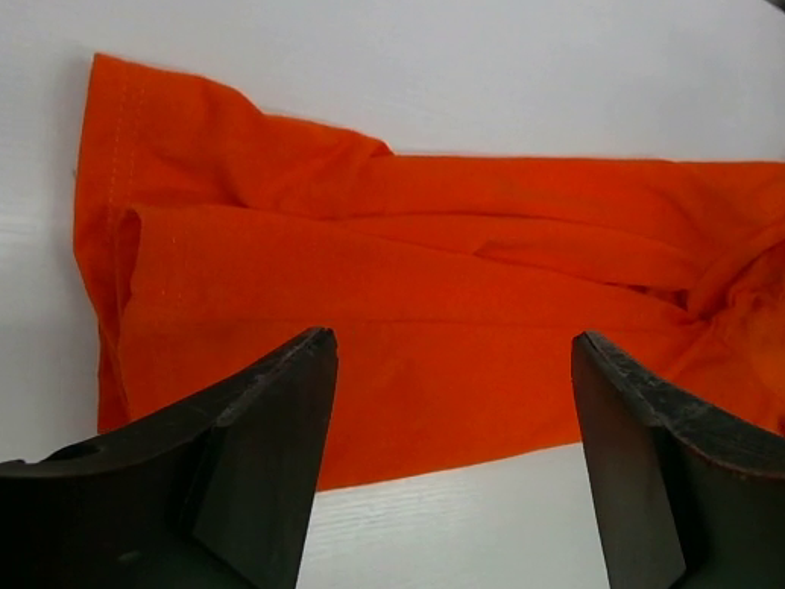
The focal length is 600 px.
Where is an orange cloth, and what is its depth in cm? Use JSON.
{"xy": [236, 226], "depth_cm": 24.4}
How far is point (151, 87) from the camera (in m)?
0.23
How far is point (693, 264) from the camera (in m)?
0.44
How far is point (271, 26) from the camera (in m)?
0.27
